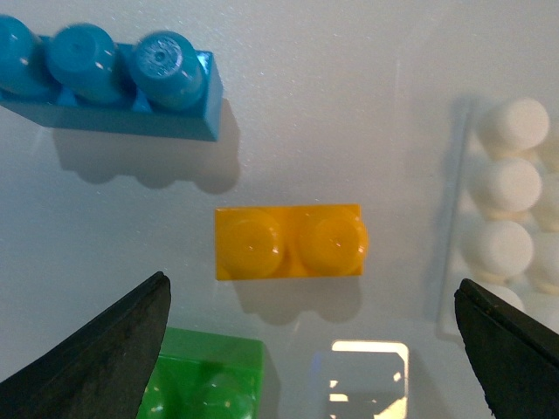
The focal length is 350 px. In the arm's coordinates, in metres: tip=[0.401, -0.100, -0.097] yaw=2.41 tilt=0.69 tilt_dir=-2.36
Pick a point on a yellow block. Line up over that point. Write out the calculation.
Yellow block: pixel (290, 242)
Spot straight below the gripper: (293, 282)
Gap right in the picture ≈ -0.002 m
Gap up in the picture ≈ 0.016 m
Picture right, in the arm's axes = (cos(yaw), sin(yaw)) = (cos(2.41), sin(2.41)) = (-0.744, 0.668)
Picture up, in the arm's axes = (-sin(yaw), cos(yaw)) = (-0.668, -0.744)
Move = gap right · picture right + gap up · picture up = -0.002 · (-0.744, 0.668) + 0.016 · (-0.668, -0.744) = (-0.009, -0.013) m
New position = tip + move = (0.401, -0.100) + (-0.009, -0.013) = (0.392, -0.113) m
Distance to move = √((-0.009)² + (-0.013)²) = 0.016 m
Already lined up (within 0.02 m)? 0.016 < 0.02, so yes
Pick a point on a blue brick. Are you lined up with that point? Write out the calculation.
Blue brick: pixel (109, 78)
Spot straight below the gripper: (293, 282)
Gap right in the picture ≈ -0.075 m
Gap up in the picture ≈ 0.078 m
Picture right, in the arm's axes = (cos(yaw), sin(yaw)) = (cos(2.41), sin(2.41)) = (-0.744, 0.668)
Picture up, in the arm's axes = (-sin(yaw), cos(yaw)) = (-0.668, -0.744)
Move = gap right · picture right + gap up · picture up = -0.075 · (-0.744, 0.668) + 0.078 · (-0.668, -0.744) = (0.004, -0.108) m
New position = tip + move = (0.401, -0.100) + (0.004, -0.108) = (0.405, -0.208) m
Distance to move = √(0.004² + (-0.108)²) = 0.108 m
Lined up (within 0.02 m)? 0.108 ≥ 0.02, so no
